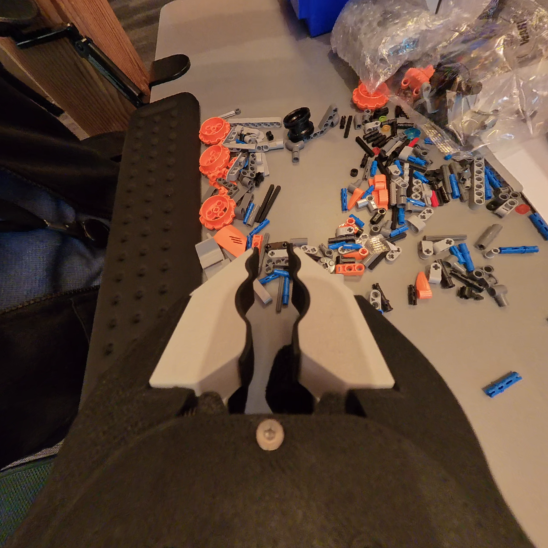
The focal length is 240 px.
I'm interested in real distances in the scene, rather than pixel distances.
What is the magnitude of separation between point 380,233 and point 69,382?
30.0 centimetres

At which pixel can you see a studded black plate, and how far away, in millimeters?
(156, 204), 244 millimeters

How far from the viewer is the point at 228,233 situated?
0.731 ft

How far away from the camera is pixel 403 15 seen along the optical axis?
0.758 feet

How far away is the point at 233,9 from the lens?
416 mm

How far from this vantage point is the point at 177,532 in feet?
0.125

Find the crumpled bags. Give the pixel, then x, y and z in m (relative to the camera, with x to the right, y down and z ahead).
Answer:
(417, 37), at (0.141, -0.233, 0.230)

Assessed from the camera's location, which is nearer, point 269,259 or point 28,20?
point 269,259

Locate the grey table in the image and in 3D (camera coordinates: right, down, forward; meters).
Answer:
(265, 67), at (-0.013, -0.297, 0.335)

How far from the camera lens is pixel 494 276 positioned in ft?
0.577

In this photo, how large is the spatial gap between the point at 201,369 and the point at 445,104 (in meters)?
0.299

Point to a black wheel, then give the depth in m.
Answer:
[297, 122], 0.245 m

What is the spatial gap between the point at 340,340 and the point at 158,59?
550 mm

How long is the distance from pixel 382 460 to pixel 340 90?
14.35 inches

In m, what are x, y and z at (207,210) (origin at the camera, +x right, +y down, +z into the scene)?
(-0.070, -0.066, 0.244)

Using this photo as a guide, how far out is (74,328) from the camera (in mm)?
207

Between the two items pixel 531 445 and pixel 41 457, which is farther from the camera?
pixel 41 457

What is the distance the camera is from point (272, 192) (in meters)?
0.249

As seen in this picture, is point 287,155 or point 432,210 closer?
point 432,210

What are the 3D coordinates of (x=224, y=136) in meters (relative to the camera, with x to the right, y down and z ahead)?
(-0.061, -0.168, 0.285)

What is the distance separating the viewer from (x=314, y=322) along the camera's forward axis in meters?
0.082
